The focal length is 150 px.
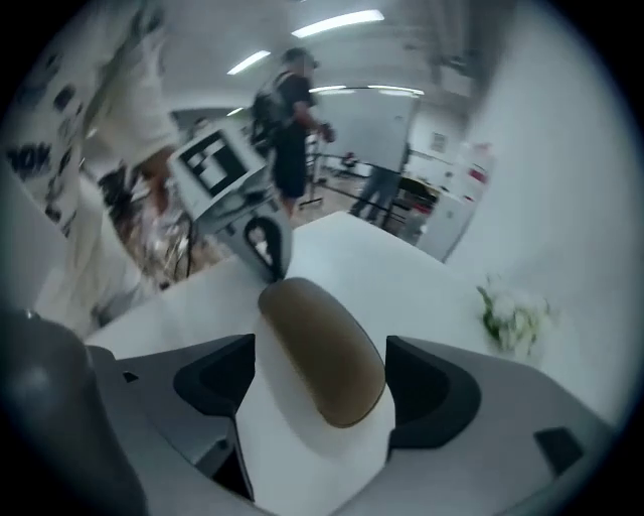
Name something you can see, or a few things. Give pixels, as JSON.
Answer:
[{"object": "case", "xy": [322, 348]}]

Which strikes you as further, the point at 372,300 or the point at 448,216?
the point at 448,216

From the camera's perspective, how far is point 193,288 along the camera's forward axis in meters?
0.181

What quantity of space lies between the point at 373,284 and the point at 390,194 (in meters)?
1.969

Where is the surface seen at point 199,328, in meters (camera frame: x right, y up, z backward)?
(-0.145, -0.083, -0.145)

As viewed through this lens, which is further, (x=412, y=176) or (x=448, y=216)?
(x=412, y=176)

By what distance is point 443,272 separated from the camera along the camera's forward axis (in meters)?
0.315

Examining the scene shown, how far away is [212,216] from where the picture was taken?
14.4 cm

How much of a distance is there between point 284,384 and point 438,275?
1.217 ft

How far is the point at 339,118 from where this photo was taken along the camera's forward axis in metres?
1.471

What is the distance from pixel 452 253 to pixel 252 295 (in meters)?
1.480

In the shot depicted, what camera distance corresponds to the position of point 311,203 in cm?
240.7

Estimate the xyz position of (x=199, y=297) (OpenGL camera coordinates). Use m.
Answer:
(-0.166, -0.053, -0.174)

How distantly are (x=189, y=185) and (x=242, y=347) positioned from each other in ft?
0.458

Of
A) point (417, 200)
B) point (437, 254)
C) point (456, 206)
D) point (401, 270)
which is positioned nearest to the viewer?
point (401, 270)

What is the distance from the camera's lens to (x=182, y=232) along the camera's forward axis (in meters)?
1.455

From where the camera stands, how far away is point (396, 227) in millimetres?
2235

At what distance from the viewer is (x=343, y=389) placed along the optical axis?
2.40 inches
